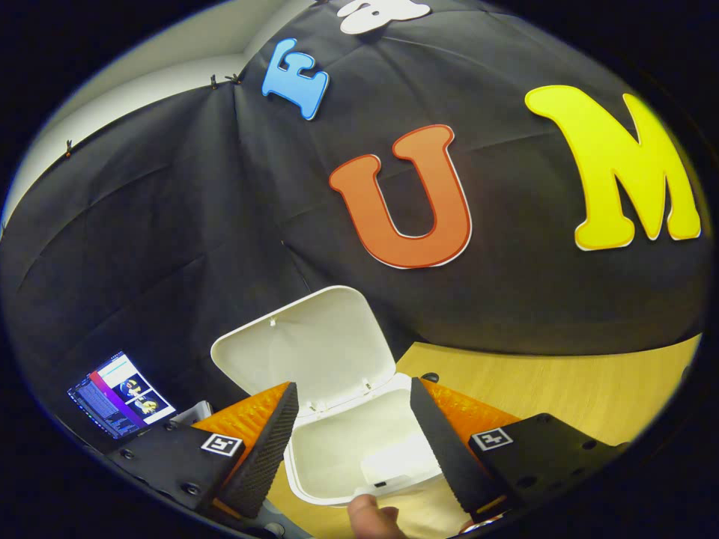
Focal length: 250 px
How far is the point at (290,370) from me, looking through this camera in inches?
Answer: ~10.0 inches
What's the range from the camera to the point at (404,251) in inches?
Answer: ~21.1 inches
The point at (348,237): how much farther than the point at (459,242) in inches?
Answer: ~6.9 inches
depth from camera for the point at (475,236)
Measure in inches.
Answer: ~16.3 inches
